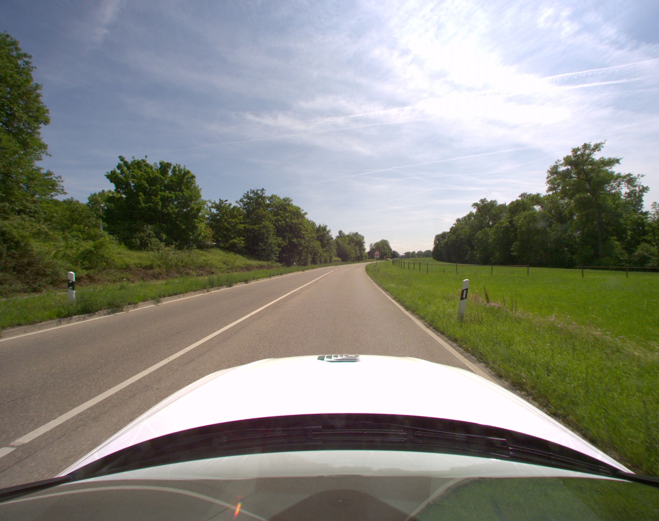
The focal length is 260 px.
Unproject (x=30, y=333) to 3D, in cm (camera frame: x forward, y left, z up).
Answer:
(525, 593, -143)

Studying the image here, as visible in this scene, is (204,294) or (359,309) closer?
(359,309)

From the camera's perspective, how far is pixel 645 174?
210ft

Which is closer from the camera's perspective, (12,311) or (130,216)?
(12,311)

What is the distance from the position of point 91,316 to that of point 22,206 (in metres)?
17.7

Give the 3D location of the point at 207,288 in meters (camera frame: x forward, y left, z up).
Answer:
(12.23, 5.73, -1.28)

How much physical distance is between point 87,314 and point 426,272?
26385 millimetres

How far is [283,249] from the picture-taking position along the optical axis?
45282mm

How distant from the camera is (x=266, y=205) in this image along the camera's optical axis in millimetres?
40462

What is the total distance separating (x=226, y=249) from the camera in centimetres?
3274

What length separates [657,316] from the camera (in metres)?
7.02

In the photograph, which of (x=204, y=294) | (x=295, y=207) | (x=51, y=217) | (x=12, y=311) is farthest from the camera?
(x=295, y=207)

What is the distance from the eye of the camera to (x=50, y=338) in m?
4.94

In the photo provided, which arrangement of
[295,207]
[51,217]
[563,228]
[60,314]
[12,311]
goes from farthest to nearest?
[563,228], [295,207], [51,217], [60,314], [12,311]

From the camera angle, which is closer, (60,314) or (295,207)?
(60,314)

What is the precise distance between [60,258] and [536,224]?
99772mm

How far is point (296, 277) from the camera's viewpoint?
2128 centimetres

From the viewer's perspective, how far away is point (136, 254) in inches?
728

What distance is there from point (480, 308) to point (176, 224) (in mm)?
26878

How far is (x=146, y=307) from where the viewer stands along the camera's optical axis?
8.10 metres

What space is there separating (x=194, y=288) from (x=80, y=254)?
22.7 feet

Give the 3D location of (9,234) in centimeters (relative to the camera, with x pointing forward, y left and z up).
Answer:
(965, 1171, 95)

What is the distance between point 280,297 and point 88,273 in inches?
399
